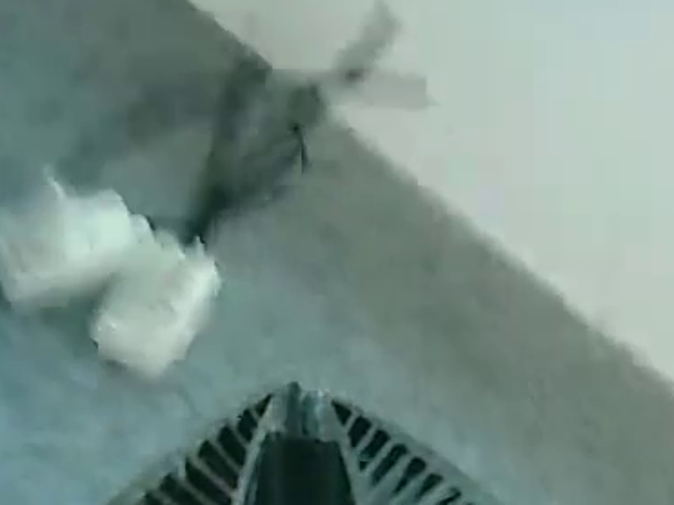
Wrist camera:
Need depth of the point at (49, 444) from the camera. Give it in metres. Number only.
0.269
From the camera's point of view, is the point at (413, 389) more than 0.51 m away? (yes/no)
No
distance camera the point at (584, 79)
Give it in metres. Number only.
0.427
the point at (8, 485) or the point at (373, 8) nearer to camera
point at (8, 485)
